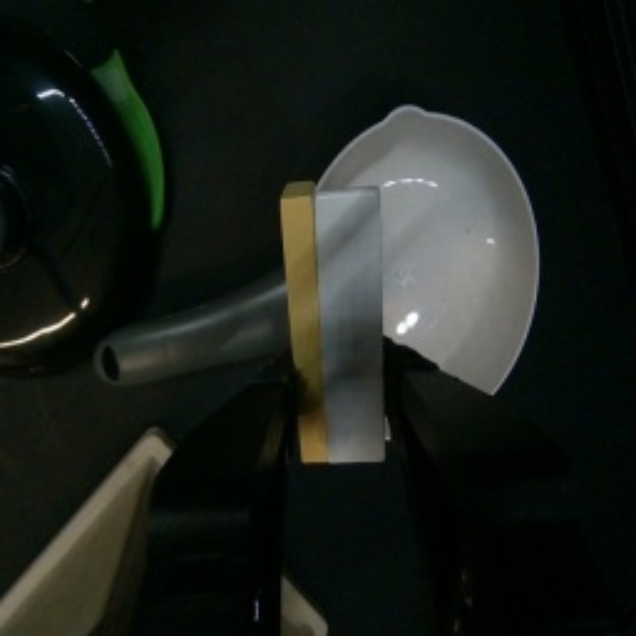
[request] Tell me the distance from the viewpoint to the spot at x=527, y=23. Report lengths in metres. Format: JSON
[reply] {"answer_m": 0.203}
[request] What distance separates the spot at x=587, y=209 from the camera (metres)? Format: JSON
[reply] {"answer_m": 0.226}
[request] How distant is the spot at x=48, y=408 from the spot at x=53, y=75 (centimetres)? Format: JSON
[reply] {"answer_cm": 11.9}
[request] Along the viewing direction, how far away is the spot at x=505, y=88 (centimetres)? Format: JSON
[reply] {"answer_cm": 20.6}
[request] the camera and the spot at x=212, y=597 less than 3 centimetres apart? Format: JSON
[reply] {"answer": false}
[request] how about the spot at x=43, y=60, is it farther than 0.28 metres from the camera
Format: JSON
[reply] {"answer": false}
